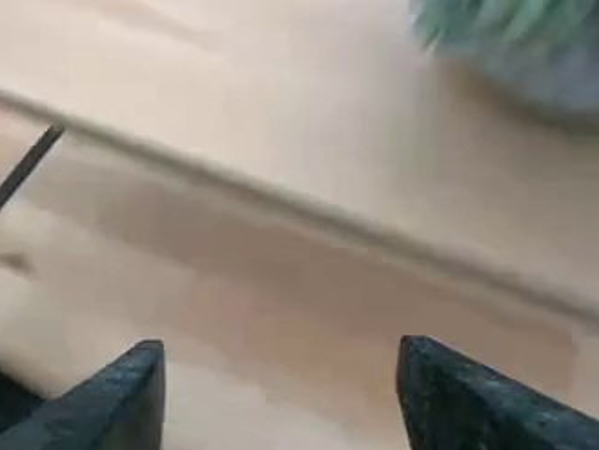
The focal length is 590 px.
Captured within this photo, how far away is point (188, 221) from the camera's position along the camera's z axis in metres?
0.356

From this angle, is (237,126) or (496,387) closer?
(496,387)

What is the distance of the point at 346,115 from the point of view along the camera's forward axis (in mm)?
197

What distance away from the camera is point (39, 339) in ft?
1.036

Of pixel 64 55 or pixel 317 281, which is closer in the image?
pixel 64 55

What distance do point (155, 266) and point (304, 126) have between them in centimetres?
17.7

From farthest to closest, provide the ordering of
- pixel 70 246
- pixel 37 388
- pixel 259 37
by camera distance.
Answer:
pixel 70 246, pixel 37 388, pixel 259 37

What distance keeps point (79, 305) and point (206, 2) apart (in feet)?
0.613

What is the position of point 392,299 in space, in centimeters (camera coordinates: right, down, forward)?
(4.8, 4.0, 32.1)

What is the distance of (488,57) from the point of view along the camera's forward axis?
177 millimetres

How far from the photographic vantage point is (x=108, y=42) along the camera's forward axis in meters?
0.226

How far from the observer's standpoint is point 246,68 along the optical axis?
212mm

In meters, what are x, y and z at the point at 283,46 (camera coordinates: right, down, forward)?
(-0.007, -0.064, 0.217)

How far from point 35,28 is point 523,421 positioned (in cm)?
23.6

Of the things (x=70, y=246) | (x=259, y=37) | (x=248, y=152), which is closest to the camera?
(x=248, y=152)

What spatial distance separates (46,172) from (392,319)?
24.5cm

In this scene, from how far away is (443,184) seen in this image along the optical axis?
0.180 metres

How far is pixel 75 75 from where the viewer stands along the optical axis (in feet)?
0.713

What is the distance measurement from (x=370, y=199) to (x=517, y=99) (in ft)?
0.193

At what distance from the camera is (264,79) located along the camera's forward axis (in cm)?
20.9

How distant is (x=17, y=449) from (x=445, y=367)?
0.201 feet

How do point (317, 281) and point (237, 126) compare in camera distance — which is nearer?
point (237, 126)

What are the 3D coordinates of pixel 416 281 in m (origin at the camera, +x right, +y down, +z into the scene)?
(0.061, 0.031, 0.327)
